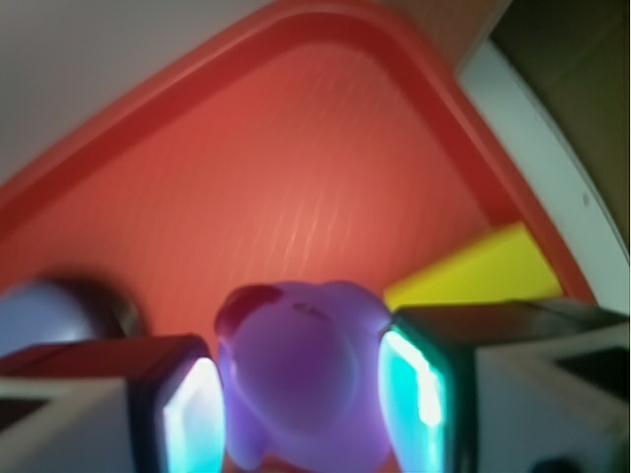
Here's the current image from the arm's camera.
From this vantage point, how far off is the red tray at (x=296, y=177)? Roughly 0.165 meters
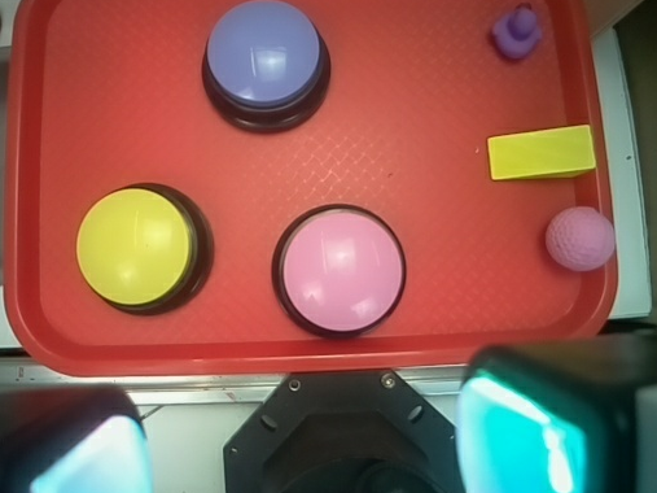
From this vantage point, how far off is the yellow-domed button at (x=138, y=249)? Roughly 0.251 meters
